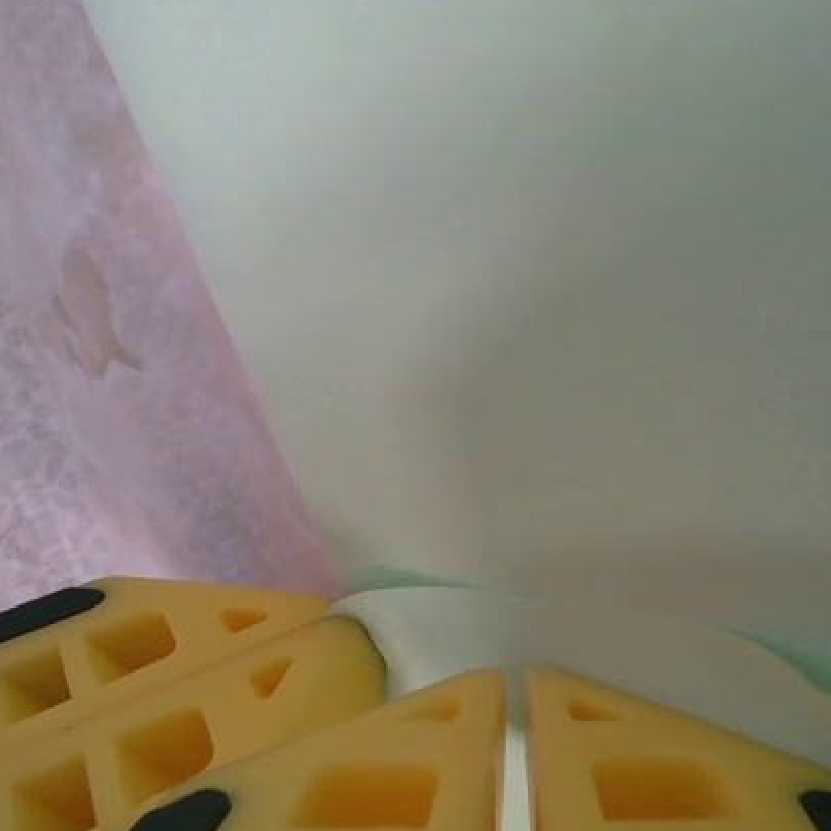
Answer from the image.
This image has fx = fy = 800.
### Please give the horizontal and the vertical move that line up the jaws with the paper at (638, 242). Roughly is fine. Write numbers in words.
right by eight millimetres, up by fifty-eight millimetres

